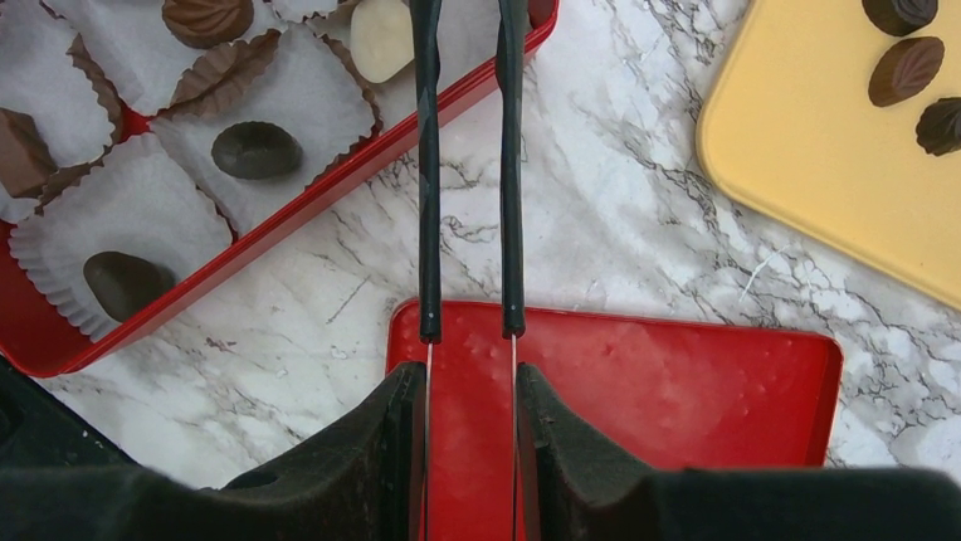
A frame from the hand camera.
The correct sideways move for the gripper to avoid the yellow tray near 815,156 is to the left.
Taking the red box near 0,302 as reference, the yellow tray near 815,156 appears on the right side in the photo.
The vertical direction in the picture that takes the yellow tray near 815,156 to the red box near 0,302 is down.
